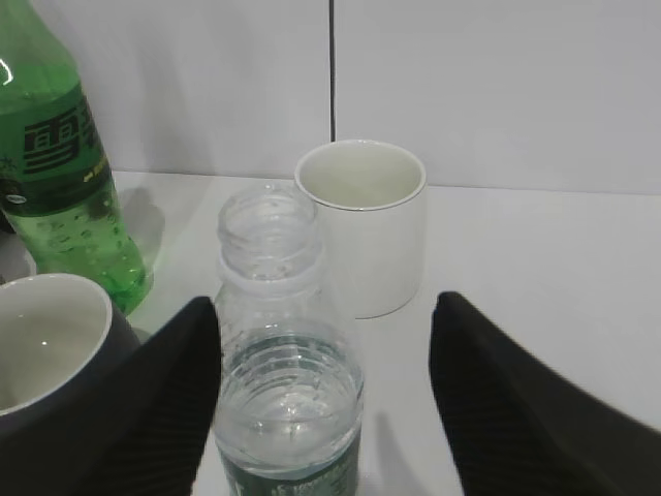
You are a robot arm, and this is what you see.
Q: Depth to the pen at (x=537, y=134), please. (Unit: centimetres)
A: No pen in view, so I can't say.
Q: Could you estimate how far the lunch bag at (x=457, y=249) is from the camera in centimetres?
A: I don't see the lunch bag anywhere in the frame.
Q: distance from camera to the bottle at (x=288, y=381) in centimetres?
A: 15.9 cm, roughly.
